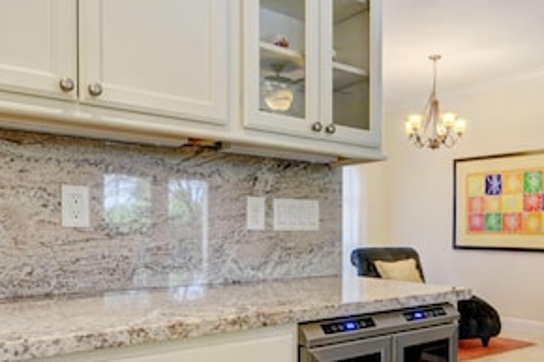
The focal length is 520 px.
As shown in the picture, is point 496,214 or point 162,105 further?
point 496,214

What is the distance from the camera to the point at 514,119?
17.0 feet

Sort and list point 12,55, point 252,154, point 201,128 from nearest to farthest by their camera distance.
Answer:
point 12,55
point 201,128
point 252,154

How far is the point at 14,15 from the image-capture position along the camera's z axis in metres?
1.32

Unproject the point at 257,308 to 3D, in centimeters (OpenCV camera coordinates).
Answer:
(-3, 31, 126)

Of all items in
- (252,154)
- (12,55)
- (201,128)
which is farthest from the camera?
(252,154)

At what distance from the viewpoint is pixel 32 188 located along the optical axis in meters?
1.57

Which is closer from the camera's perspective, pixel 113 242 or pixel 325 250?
pixel 113 242

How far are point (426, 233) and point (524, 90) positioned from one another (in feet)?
6.49

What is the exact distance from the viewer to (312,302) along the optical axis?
1355 mm

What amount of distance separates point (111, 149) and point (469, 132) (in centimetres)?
477

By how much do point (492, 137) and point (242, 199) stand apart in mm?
4282

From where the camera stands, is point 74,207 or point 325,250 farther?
point 325,250

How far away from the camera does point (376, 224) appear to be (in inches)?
269

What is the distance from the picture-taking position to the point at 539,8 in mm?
3569

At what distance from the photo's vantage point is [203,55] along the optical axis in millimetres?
1559

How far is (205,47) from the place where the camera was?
5.12 ft

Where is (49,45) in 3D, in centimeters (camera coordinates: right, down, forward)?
(-52, -32, 136)

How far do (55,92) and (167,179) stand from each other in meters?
0.50

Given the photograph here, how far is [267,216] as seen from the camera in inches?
77.3

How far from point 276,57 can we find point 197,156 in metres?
0.42

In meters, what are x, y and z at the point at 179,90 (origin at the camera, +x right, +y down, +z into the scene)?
(-0.25, -0.25, 1.52)

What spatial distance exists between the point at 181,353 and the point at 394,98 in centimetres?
569
